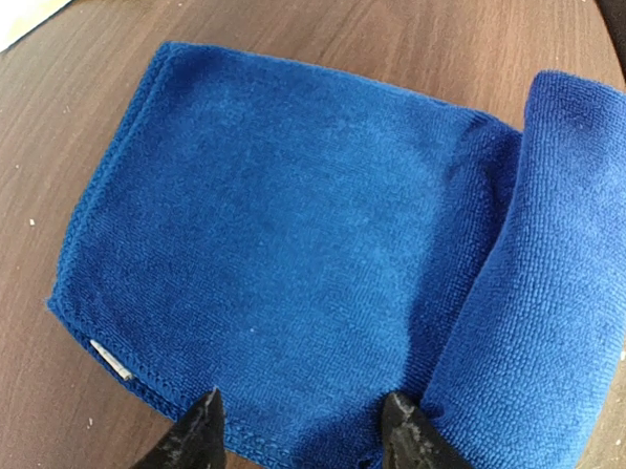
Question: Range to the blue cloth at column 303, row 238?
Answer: Approximately 4.6 inches

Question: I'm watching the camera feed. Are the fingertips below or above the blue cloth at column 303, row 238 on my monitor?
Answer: Below

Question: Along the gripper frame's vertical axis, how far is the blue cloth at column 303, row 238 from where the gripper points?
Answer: Up: 1.4 inches

